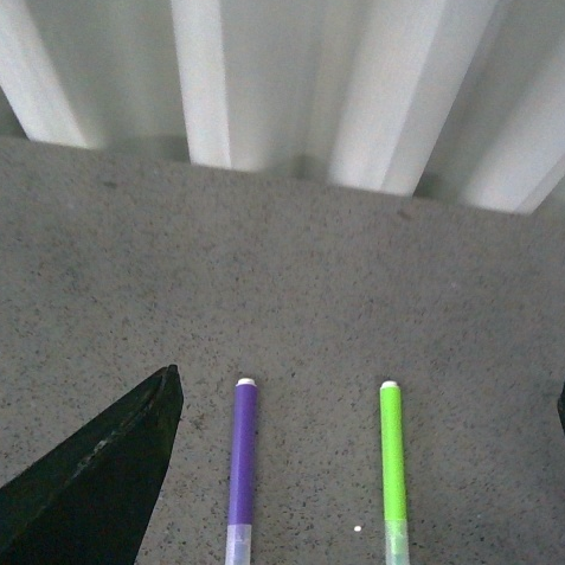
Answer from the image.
Along the gripper's forward direction, how far do the fingertips have left to the purple pen? A rough figure will do.

About 6 in, forward only.

wrist cam: the purple pen above or below the jaws' center line, how far
A rough figure will do.

Approximately 7 in down.

In image terms, is the purple pen left of the end effector?

Yes.

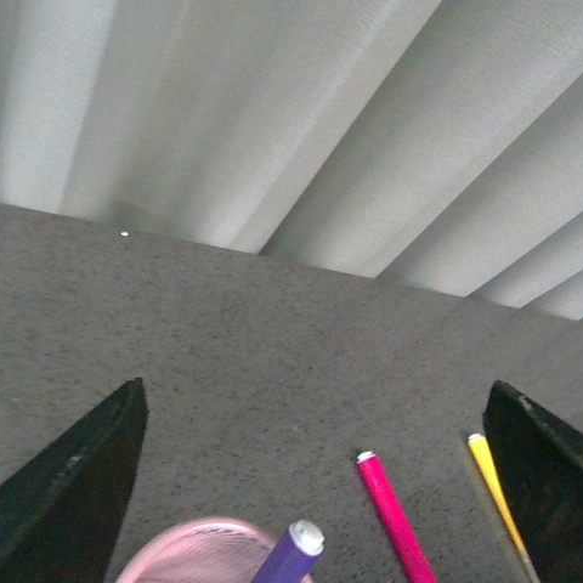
Along the gripper's forward direction, how far do the fingertips have left to the purple pen located at (x=296, y=552)? A rough figure will do.

About 1 in, forward only.

wrist cam: the pink pen located at (x=402, y=535) above or below the jaws' center line, how far
A rough figure will do.

Approximately 10 in down.

In image terms, is the pink pen located at (x=402, y=535) left of the end effector?

No.

